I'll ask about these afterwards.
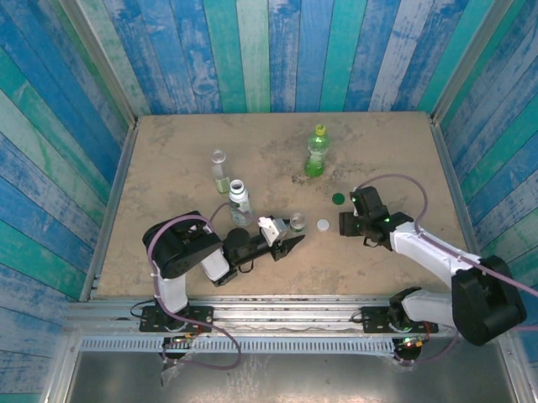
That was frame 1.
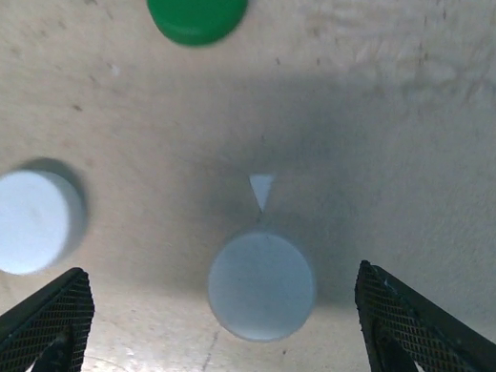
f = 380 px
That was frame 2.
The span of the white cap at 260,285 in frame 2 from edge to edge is 1.4 inches.
